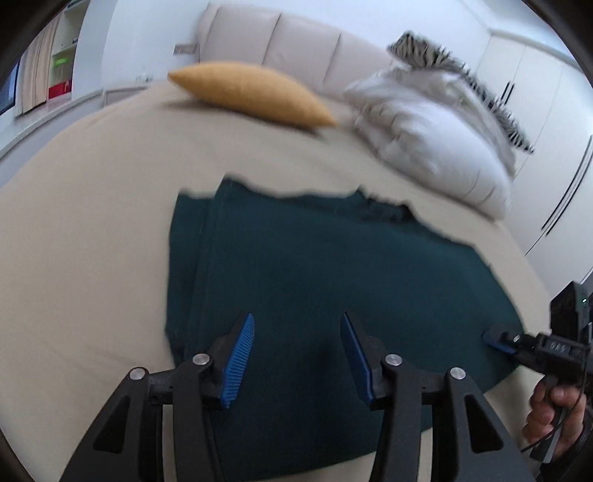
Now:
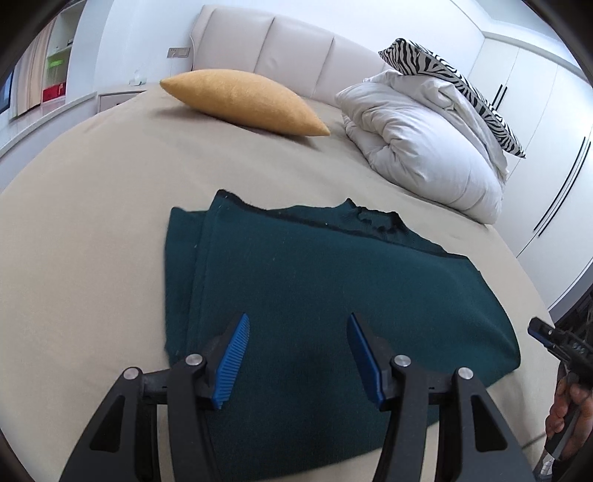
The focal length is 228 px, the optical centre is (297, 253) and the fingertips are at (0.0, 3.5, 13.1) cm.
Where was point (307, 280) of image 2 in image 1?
[315, 267]
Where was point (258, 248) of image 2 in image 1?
[265, 235]
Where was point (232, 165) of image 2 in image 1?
[240, 154]
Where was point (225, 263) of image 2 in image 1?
[230, 250]
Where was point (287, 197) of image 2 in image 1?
[296, 185]
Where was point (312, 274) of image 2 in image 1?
[320, 261]
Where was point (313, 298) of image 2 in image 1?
[321, 286]
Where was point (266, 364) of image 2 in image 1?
[270, 356]
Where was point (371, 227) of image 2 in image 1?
[382, 216]
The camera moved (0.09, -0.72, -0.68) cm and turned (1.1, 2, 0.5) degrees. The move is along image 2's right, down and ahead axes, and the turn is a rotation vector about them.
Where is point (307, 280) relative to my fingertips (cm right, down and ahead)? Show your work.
Match in image 1: (315, 267)
Lens distortion: small
Corrected for the turn = (315, 267) rotated by (-1.1, -2, -0.5) degrees = (307, 271)
Parallax in y = 271 - 280 = -9 px, too small to triangulate
Depth by eye ≈ 19.7 cm
Right of the camera = (x - centre x) × depth / focal length = (307 - 297) × 19.7 / 228 = 0.9 cm
Down from the camera = (y - centre y) × depth / focal length = (280 - 253) × 19.7 / 228 = 2.3 cm
From the fingertips = (right, down, depth) - fingertips = (0.9, 2.3, 19.7) - (0.0, 3.5, 13.1) = (0.9, -1.2, 6.6) cm
Is that point where the fingertips would close? no
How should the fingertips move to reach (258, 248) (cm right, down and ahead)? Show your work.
Match in image 1: (265, 235)
Lens distortion: small
Corrected for the turn = (265, 235) rotated by (-1.1, -2, -0.5) degrees = (257, 240)
Parallax in y = 240 - 248 = -8 px, too small to triangulate
Depth by eye ≈ 20.2 cm
Right of the camera = (x - centre x) × depth / focal length = (258 - 297) × 20.2 / 228 = -3.5 cm
Down from the camera = (y - centre y) × depth / focal length = (248 - 253) × 20.2 / 228 = -0.4 cm
From the fingertips = (right, down, depth) - fingertips = (-3.5, -0.4, 20.2) - (0.0, 3.5, 13.1) = (-3.5, -3.9, 7.1) cm
Is that point where the fingertips would close? no
